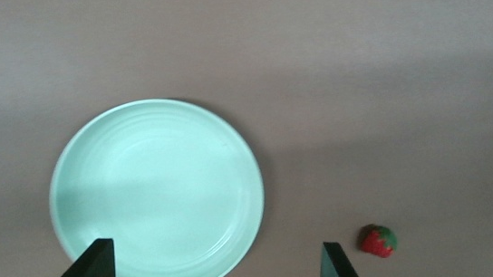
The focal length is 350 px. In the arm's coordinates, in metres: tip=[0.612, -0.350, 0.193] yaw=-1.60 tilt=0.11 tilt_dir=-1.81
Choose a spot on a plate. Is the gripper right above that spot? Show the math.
Plate: pixel (158, 176)
Going straight down, the gripper lands at: (210, 170)
Error right in the picture ≈ -0.053 m
Error up in the picture ≈ -0.006 m
Picture right, in the arm's axes = (cos(yaw), sin(yaw)) = (cos(-1.60), sin(-1.60)) = (-0.029, -1.000)
Picture up, in the arm's axes = (-sin(yaw), cos(yaw)) = (1.000, -0.029)
Move = error right · picture right + error up · picture up = -0.053 · (-0.029, -1.000) + (-0.006) · (1.000, -0.029) = (-0.004, 0.053) m
Goal = tip + move = (0.612, -0.350) + (-0.004, 0.053) = (0.608, -0.297) m
Distance to move = √((-0.004)² + 0.053²) = 0.053 m
Lined up (within 0.02 m)? 0.053 ≥ 0.02, so no
